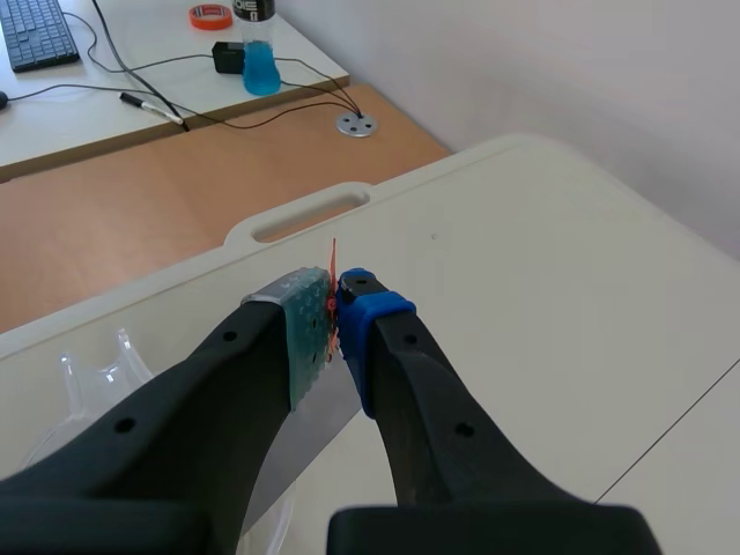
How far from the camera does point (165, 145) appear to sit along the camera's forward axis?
0.740 meters

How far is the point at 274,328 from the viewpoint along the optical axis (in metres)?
0.097

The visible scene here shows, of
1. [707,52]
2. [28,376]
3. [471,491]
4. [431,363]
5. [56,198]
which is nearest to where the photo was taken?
[471,491]

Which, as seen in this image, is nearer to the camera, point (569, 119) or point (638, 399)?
point (638, 399)

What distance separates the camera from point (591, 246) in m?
0.366

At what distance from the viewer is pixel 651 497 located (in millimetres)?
248

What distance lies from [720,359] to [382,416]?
31.9cm

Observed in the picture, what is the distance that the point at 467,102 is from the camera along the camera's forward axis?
0.723 meters

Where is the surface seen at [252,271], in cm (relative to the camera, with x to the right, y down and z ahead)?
(-8.7, -0.3, 31.7)

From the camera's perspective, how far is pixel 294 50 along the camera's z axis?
0.947 metres

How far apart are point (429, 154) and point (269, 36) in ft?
1.152

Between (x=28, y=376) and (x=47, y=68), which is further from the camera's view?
(x=47, y=68)

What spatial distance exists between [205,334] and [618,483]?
25.9 cm

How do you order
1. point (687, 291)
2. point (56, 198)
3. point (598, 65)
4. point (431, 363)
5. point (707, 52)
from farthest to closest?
point (56, 198)
point (598, 65)
point (707, 52)
point (687, 291)
point (431, 363)

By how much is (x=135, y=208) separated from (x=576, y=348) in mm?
610

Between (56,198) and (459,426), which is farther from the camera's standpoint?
(56,198)

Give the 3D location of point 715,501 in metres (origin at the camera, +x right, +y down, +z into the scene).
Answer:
(0.189, 0.127, 0.249)

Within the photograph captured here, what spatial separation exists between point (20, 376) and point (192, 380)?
10.13 inches

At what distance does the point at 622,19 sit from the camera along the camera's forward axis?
48.7cm

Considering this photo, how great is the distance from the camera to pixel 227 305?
0.300 m

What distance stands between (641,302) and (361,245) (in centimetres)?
21.3

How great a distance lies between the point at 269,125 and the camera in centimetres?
79.5

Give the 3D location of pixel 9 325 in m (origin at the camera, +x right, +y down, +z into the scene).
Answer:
(-0.429, 0.059, 0.521)
